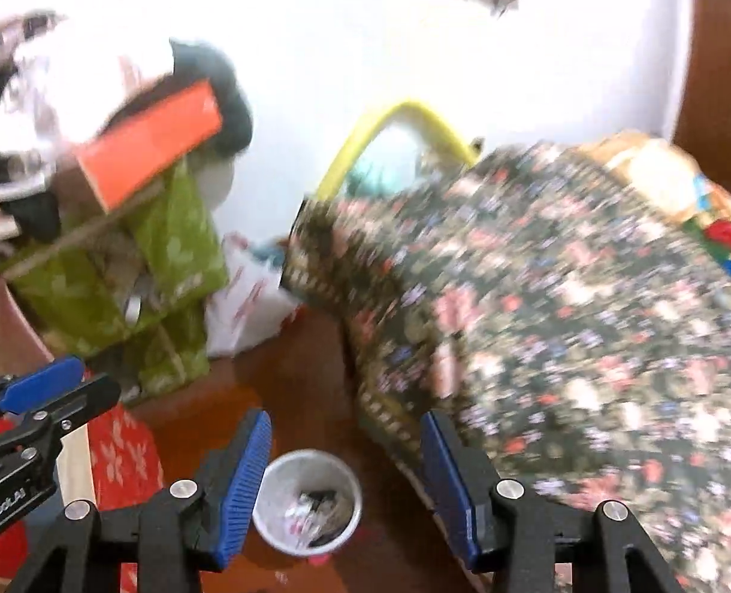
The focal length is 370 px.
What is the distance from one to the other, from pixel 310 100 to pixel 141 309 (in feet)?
2.40

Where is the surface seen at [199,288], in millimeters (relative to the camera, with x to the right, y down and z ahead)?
(-313, -19, 653)

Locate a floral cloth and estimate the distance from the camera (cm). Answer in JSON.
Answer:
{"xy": [593, 321], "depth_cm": 41.5}

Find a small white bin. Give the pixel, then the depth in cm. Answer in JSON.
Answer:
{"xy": [268, 501], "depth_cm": 56.5}

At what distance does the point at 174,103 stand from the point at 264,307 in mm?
593

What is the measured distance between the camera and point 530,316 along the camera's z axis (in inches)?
16.19

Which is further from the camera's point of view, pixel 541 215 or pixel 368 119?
pixel 368 119

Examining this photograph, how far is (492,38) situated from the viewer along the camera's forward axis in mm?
1034

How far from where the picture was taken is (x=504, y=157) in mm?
660

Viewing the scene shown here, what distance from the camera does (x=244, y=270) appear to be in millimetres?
891

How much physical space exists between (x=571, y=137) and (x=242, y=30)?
5.102ft

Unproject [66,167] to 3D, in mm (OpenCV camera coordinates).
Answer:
(-396, -187, 356)

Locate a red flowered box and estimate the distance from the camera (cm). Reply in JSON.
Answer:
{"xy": [123, 459], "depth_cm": 53.3}

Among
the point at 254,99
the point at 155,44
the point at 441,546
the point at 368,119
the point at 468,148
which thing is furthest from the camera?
the point at 468,148

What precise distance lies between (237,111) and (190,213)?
0.34 metres

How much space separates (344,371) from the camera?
920 mm

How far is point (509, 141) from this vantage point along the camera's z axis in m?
1.38

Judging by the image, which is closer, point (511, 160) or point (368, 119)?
point (511, 160)

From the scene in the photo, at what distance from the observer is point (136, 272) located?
59.0 centimetres

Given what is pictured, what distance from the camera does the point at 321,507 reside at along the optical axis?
64.3 centimetres
